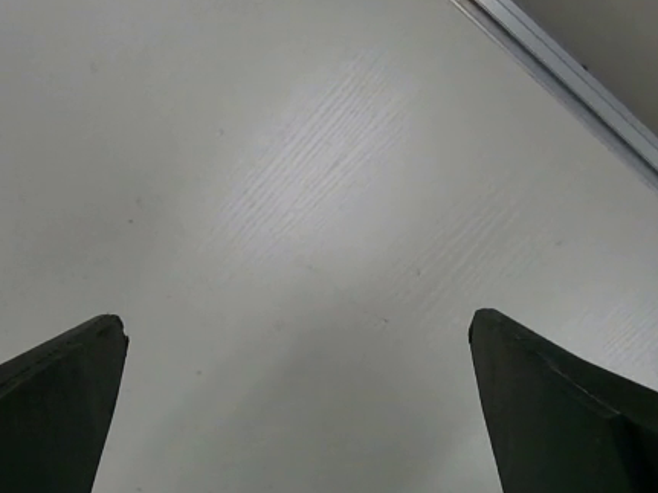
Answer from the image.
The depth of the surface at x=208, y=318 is 0.389 m.
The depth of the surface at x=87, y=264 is 0.388 m.
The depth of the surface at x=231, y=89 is 0.388 m.
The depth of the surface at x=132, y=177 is 0.388 m.
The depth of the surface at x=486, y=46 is 0.388 m.
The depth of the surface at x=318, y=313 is 0.389 m.
